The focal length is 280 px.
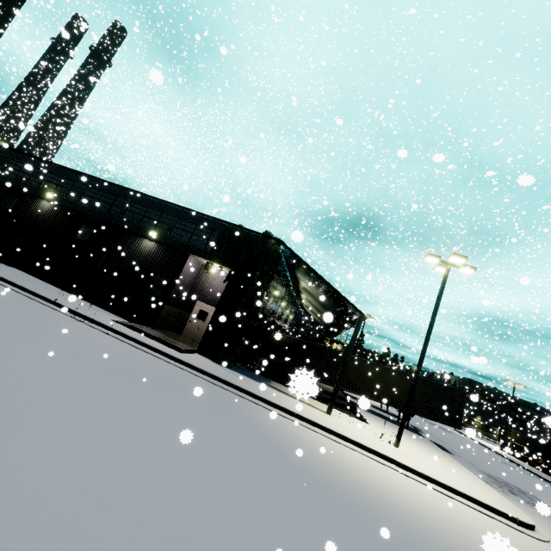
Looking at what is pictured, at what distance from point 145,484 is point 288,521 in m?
2.57

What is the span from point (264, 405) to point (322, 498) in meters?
5.43

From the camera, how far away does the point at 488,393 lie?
64.4 meters

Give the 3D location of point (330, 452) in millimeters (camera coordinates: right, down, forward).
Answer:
(1851, 5990, 9328)

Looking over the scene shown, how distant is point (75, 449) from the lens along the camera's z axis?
4406 millimetres

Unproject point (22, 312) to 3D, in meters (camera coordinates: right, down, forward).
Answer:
(-9.54, 1.41, 10.40)

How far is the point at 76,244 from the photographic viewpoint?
18.6m

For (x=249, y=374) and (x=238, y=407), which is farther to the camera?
(x=249, y=374)

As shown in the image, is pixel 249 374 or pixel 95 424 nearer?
pixel 95 424

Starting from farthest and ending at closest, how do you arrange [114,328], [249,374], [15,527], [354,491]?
1. [249,374]
2. [114,328]
3. [354,491]
4. [15,527]

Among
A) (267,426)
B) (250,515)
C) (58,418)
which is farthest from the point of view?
(267,426)

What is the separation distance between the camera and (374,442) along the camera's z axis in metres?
12.0

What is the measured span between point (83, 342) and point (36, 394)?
5.03 m

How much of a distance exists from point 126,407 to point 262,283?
1016cm

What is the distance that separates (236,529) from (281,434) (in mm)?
5166

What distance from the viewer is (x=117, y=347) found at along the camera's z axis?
36.5ft

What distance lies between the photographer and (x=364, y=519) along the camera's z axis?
5.97 metres

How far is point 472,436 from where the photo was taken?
5.08 metres

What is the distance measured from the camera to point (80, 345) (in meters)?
9.46

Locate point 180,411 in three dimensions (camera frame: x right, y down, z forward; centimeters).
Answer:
(-261, 372, 756)

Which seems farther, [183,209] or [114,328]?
[183,209]

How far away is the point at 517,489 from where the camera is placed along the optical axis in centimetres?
1695

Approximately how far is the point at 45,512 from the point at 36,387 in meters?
3.43
